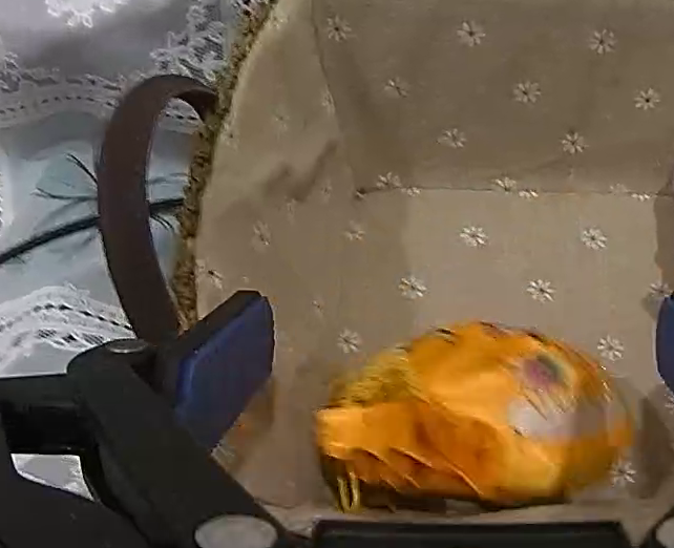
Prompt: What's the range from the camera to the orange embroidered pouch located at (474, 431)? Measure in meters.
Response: 0.201 meters

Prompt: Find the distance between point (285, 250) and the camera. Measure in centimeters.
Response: 23.3 centimeters

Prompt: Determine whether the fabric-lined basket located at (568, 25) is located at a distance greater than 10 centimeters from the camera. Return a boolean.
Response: true

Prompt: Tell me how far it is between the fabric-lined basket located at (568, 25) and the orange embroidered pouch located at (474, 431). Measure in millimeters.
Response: 141 millimeters

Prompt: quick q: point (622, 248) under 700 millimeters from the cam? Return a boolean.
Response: true

